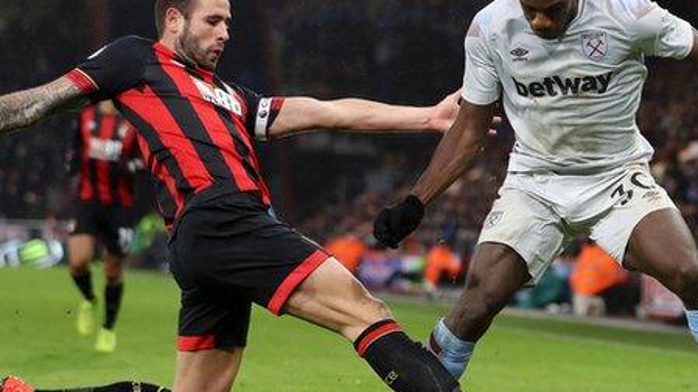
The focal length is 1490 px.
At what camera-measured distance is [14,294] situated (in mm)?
19282

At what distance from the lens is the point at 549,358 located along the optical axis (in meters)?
13.0

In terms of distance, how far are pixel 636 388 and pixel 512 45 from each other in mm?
4965

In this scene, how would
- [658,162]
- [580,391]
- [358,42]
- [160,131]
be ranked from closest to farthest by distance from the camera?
[160,131]
[580,391]
[658,162]
[358,42]

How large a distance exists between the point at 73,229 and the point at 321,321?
755cm

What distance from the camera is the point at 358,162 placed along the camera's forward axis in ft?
115

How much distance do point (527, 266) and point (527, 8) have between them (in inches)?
45.1

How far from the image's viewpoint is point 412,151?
34.3 metres

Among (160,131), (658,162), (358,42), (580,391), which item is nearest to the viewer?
(160,131)

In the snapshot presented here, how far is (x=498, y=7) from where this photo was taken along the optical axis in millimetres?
6128

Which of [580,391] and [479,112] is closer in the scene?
[479,112]

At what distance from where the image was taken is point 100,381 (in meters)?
9.54

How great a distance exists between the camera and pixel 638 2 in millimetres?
6102

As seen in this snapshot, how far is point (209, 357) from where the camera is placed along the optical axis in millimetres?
5518

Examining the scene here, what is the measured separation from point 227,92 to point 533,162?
1.49 meters

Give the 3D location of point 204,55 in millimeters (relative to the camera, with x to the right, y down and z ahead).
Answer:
(-537, -523, 5558)

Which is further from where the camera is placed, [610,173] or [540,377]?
[540,377]

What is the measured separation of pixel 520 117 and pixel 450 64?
23526 mm

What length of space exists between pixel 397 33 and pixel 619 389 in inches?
901

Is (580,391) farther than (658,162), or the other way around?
(658,162)

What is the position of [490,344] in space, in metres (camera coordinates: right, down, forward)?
(1.38, 1.45, 14.57)

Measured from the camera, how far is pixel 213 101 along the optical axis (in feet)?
18.1

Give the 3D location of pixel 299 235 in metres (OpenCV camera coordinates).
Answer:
(-0.18, 0.14, 5.26)
